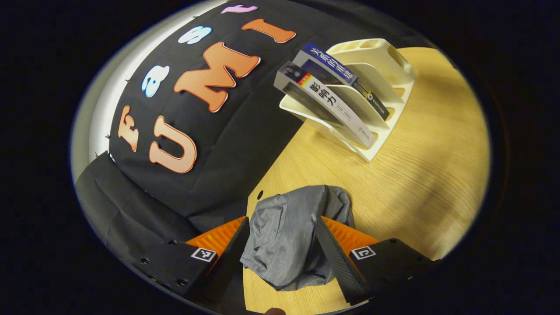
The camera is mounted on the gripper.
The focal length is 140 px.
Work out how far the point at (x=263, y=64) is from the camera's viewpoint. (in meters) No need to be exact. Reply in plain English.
From where the picture was taken, the point at (x=263, y=64) is about 0.45 m away.

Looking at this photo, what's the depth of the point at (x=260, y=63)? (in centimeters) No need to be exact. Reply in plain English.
The range from the camera to the point at (x=260, y=63) is 44 cm.

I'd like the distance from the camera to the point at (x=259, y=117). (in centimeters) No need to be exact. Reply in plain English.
Measured from the camera, the point at (x=259, y=117) is 56 cm away.

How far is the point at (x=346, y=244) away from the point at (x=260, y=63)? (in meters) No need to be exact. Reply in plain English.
distance from the point at (x=346, y=244) to the point at (x=260, y=63) is roughly 0.65 m

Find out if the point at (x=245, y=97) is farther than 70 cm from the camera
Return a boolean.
false

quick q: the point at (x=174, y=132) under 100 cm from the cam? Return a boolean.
true

